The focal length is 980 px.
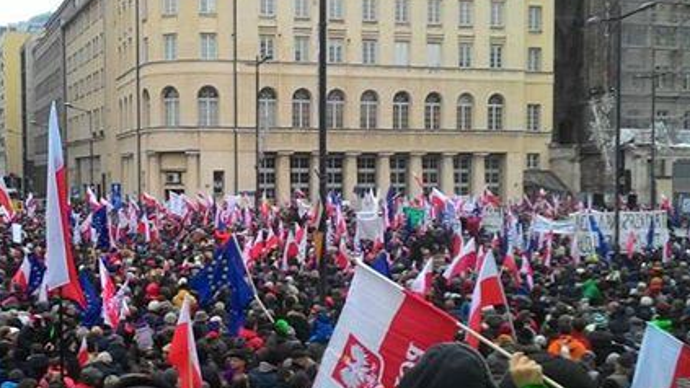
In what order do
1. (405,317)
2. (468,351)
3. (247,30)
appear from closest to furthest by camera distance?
(468,351), (405,317), (247,30)

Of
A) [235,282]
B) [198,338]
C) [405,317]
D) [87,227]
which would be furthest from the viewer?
[87,227]

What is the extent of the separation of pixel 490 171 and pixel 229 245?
178 feet

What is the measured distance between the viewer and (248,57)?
6001 centimetres

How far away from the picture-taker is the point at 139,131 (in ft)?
192

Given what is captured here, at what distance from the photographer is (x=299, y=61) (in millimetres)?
61770

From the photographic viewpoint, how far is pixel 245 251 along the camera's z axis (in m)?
19.7

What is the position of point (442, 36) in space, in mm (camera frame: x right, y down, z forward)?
(6346, -10279, 65129)

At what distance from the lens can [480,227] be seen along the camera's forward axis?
92.6 feet

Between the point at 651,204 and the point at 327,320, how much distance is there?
37017 millimetres

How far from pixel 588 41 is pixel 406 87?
40.7 feet

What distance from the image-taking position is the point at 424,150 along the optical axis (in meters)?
64.8

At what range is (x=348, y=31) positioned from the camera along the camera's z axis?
6275cm

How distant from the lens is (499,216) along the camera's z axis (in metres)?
29.0

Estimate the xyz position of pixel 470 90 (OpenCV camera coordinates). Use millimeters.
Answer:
(8234, -6827, 65851)

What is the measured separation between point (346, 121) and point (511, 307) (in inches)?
1948

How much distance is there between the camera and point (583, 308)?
1296 centimetres

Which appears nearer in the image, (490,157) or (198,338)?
(198,338)

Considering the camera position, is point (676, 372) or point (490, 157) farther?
point (490, 157)

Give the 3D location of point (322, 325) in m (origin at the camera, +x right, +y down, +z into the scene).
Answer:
(-0.28, 1.58, 11.80)

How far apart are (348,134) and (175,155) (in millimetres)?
11054

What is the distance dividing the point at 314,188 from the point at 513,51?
1646cm

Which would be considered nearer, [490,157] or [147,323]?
[147,323]
